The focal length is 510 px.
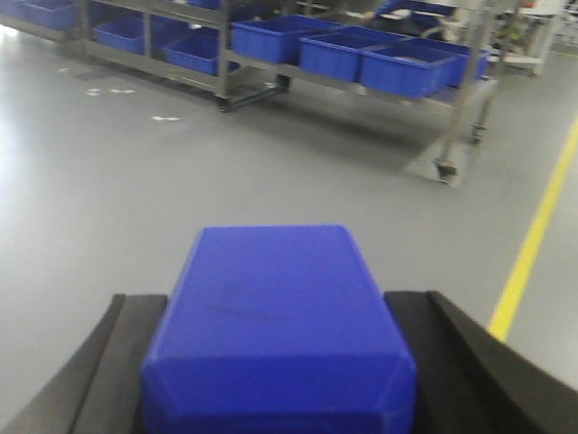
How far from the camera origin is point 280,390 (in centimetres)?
7.8

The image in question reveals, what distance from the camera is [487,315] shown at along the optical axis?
1.662 metres

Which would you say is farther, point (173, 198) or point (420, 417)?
point (173, 198)

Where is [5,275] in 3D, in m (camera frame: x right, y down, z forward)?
(-0.919, 0.189, 1.635)

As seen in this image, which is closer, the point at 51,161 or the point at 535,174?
the point at 51,161

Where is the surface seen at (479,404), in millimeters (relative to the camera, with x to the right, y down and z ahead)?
(31, 30, 85)

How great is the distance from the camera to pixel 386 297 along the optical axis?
0.104 meters

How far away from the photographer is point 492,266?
1.896m

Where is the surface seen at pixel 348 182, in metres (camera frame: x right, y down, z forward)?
(0.286, -0.168, 2.409)

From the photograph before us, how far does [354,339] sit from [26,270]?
1813 millimetres

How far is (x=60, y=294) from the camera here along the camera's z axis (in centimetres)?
158.5

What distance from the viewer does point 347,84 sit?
2488 mm

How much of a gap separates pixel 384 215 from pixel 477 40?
2.849 ft

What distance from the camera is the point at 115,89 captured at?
10.646 ft

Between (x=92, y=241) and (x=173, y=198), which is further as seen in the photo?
(x=173, y=198)

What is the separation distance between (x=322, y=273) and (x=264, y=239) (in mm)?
19

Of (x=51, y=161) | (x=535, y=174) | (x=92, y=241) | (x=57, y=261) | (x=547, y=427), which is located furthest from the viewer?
(x=535, y=174)

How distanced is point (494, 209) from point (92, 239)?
1.685 meters

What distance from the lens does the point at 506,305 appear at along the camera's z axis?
1715 mm

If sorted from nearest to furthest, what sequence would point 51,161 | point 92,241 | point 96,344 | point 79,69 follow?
1. point 96,344
2. point 92,241
3. point 51,161
4. point 79,69

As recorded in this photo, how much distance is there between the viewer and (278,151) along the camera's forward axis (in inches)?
104.90

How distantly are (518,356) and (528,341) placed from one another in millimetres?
1661

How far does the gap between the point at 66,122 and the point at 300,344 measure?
296.4cm
